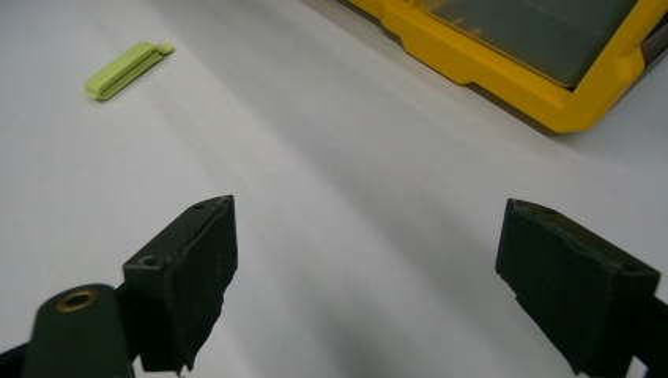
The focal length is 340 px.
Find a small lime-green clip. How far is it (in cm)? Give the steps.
Location: (145, 54)
Endpoints: (89, 95), (157, 44)
Span in the image = sqrt((157 - 89)**2 + (95 - 44)**2) = 85 px
True span ~ 5.7 cm
Distance from the camera = focal length * true span / span in the image = 340 * 5.7 / 85 = 22.8 cm
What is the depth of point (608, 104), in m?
0.168
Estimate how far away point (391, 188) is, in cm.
18.1
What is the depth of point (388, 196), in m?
0.178
